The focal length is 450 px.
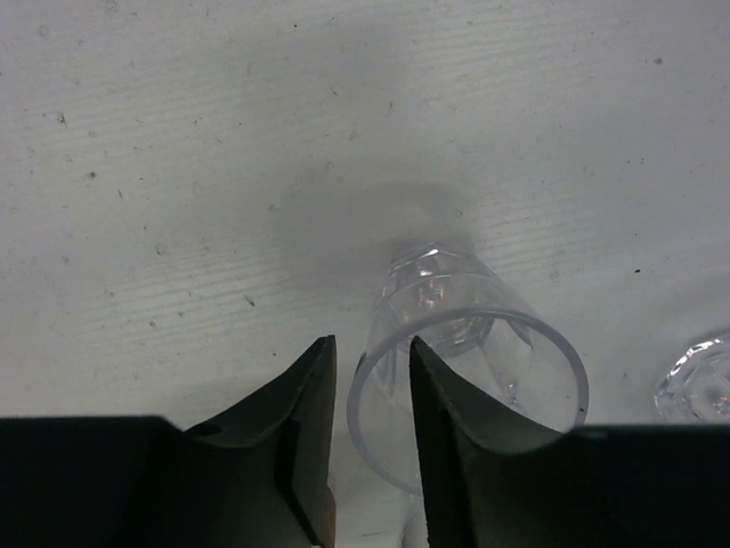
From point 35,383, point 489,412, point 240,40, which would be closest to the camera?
point 489,412

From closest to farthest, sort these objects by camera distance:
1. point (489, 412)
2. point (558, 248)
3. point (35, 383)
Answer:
point (489, 412) < point (558, 248) < point (35, 383)

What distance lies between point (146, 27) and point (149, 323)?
111 millimetres

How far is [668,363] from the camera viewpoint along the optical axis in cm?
19.7

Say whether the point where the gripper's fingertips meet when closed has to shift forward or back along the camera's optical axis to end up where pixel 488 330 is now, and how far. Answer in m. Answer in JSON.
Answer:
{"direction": "forward", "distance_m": 0.035}

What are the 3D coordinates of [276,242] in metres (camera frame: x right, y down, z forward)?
(-0.038, -0.015, 0.173)

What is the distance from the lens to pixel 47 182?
6.43 inches

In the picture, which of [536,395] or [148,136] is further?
[536,395]

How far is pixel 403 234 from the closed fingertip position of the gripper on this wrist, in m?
0.044

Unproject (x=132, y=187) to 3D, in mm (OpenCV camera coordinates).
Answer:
(-89, -34, 165)

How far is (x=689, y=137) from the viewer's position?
6.26 inches

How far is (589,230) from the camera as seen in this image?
173mm

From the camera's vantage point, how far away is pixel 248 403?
9.1cm

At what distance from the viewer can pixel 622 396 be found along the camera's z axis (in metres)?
0.204

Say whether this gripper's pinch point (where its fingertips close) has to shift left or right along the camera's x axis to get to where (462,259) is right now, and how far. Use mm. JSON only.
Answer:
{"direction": "right", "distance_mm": 36}

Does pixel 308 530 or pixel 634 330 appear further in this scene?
pixel 634 330

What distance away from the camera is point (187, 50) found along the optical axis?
0.147m

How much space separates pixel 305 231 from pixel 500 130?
0.262ft

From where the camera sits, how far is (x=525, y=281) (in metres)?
0.181

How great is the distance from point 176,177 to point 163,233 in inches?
0.90

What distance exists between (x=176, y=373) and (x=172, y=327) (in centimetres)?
2.4

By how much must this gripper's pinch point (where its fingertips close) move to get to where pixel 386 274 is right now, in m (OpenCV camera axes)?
(0.006, -0.020, 0.030)

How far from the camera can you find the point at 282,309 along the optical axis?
185mm

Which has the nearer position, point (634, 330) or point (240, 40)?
point (240, 40)

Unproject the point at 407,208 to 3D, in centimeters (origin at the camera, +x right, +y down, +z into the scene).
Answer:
(1.3, -2.7, 16.8)

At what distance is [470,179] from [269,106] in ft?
0.248

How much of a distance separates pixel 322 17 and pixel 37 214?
0.421ft
